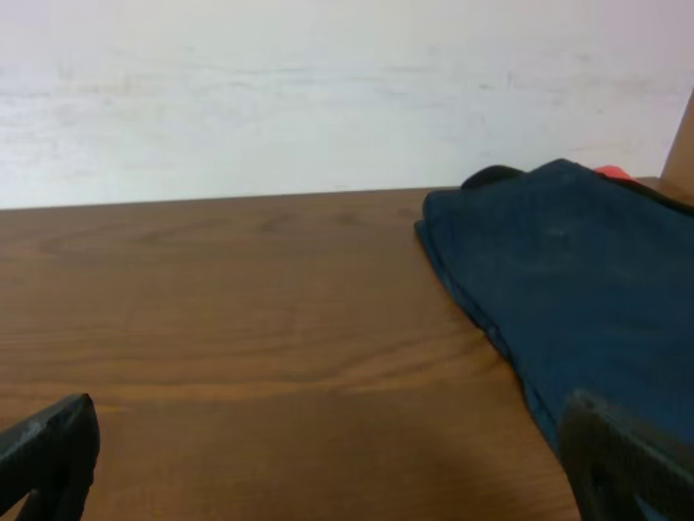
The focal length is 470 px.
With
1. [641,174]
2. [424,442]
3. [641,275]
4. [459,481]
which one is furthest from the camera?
[641,174]

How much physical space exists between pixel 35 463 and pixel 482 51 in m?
0.579

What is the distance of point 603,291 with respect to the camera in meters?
0.391

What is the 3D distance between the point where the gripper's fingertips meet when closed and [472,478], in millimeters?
206

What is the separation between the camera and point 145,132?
530mm

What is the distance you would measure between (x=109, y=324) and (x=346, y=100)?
0.351 m

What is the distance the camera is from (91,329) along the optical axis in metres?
0.368

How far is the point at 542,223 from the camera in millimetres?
477

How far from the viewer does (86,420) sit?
9.1cm

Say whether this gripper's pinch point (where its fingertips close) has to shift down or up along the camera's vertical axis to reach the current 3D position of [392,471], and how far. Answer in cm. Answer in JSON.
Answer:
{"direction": "down", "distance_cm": 8.6}

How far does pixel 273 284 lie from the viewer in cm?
42.7

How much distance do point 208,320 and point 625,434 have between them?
0.345 metres

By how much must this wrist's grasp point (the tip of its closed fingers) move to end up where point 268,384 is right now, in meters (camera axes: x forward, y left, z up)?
(0.229, 0.050, -0.051)

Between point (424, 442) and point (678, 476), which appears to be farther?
point (424, 442)

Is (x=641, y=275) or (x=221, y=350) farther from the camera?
(x=641, y=275)

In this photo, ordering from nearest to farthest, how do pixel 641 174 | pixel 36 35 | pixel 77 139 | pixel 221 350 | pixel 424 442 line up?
pixel 424 442
pixel 221 350
pixel 36 35
pixel 77 139
pixel 641 174

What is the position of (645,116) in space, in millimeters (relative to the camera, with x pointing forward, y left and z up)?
(613, -381, 184)

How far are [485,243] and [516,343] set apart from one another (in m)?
0.138

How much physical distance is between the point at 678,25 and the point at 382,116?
1.181 feet

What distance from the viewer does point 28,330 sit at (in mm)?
364

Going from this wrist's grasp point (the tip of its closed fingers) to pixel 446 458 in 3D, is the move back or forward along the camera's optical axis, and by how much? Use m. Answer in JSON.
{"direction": "forward", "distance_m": 0.182}

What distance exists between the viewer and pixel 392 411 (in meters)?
0.305

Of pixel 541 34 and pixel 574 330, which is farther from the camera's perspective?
pixel 541 34

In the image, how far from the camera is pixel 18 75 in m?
0.484

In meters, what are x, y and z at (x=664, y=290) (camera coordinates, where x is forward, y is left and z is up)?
(0.393, -0.258, -0.024)

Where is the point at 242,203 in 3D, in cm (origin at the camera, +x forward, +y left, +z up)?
(57.3, 13.0, 7.1)

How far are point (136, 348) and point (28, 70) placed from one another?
0.352m
